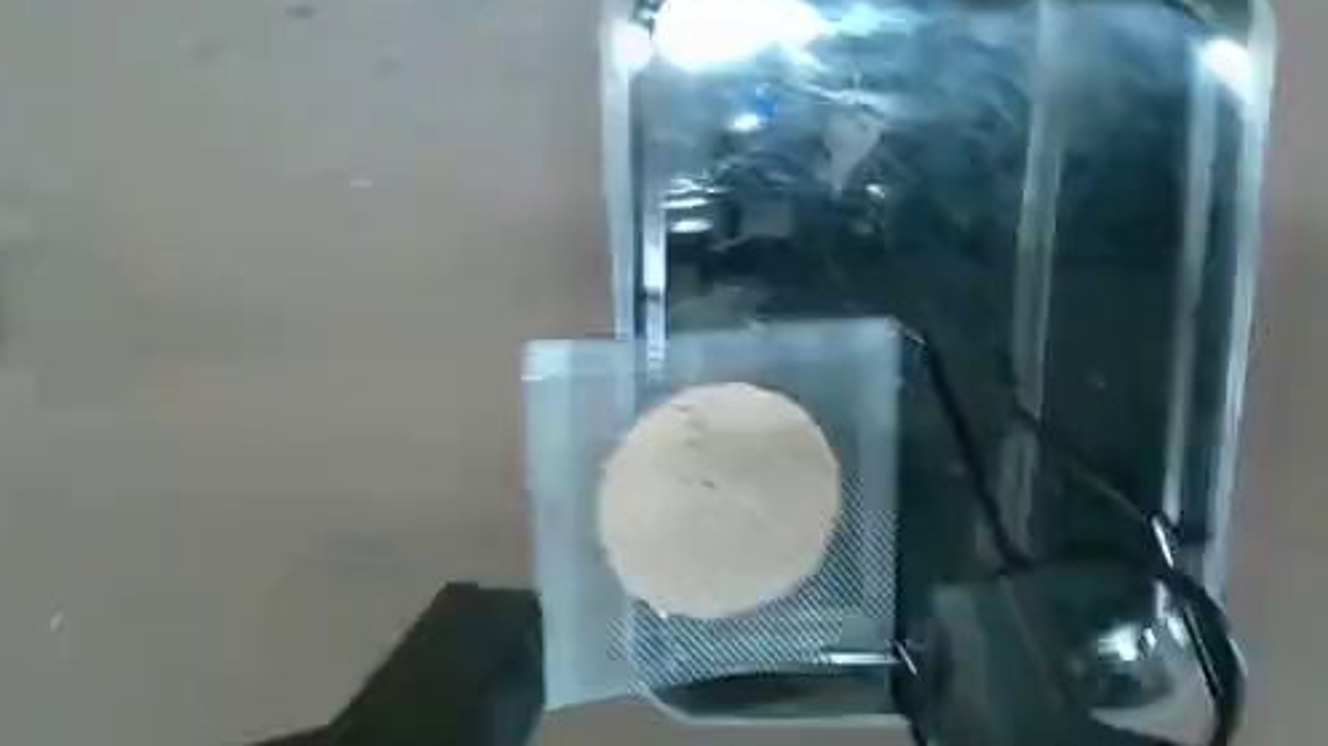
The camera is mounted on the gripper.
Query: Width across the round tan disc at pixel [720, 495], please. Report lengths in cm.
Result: Approx. 8.1 centimetres
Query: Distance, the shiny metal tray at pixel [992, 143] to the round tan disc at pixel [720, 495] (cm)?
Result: Approx. 14.8 centimetres
